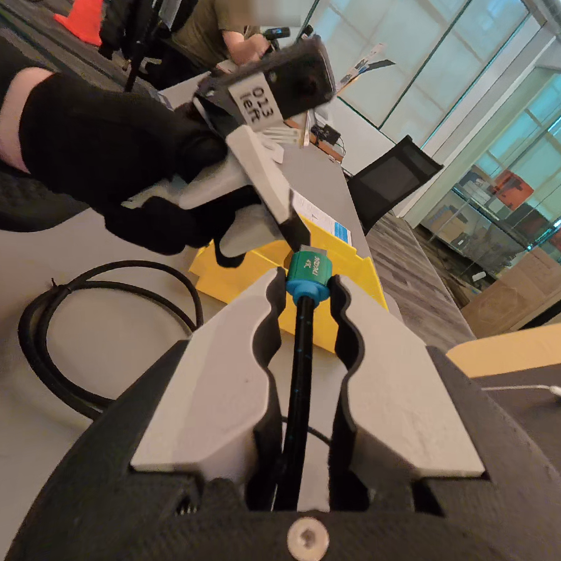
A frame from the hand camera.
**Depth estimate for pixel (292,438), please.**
Pixel (292,438) sits about 0.101 m away.

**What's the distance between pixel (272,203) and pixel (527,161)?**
My estimate is 6.025 m.

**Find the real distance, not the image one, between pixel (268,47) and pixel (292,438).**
The distance is about 2.226 m.

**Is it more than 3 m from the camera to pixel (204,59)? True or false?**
false

